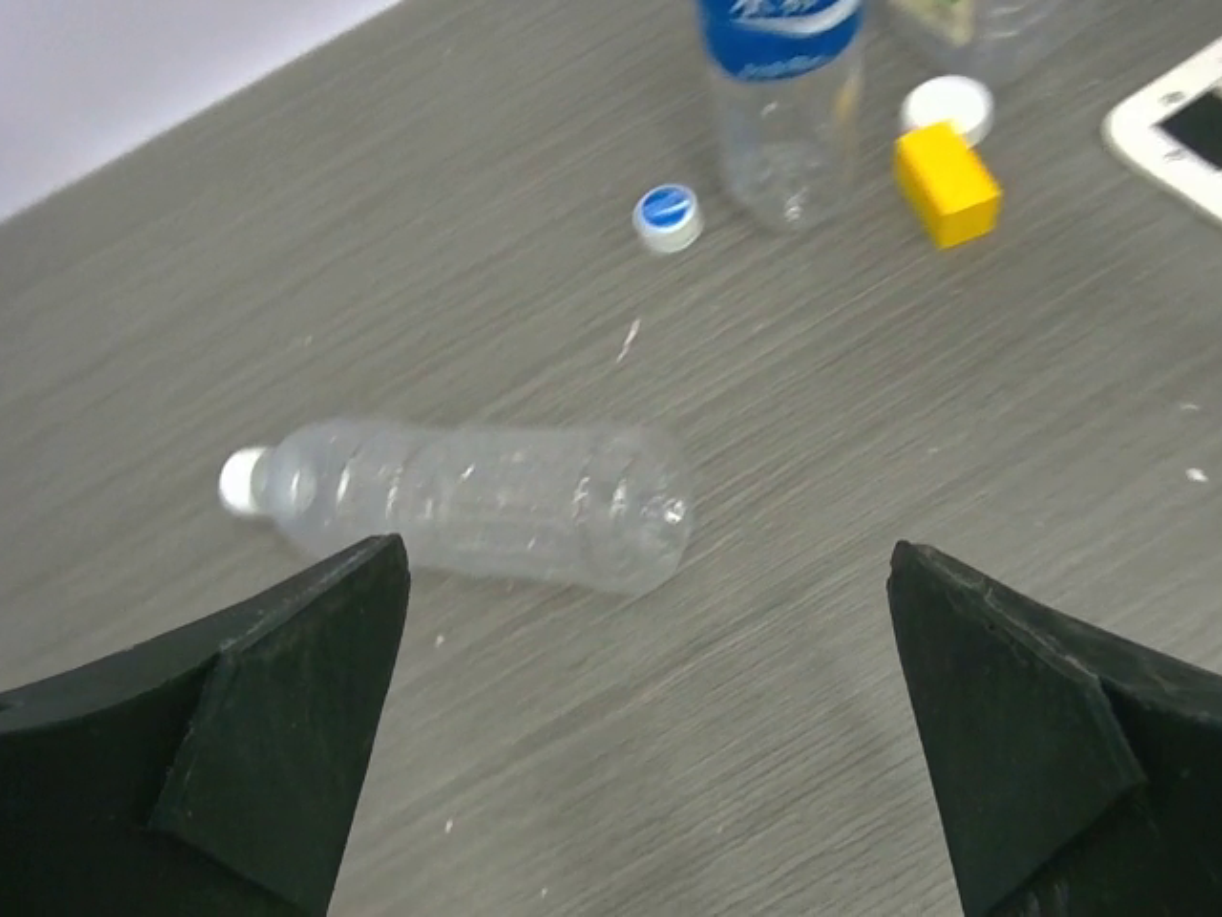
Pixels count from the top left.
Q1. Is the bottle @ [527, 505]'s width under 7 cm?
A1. yes

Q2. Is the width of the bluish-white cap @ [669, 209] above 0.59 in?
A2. yes

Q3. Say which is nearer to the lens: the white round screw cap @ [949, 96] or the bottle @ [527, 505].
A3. the bottle

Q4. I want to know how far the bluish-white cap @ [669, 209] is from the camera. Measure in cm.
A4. 39.7 cm

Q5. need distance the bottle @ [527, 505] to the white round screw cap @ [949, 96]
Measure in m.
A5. 0.286 m

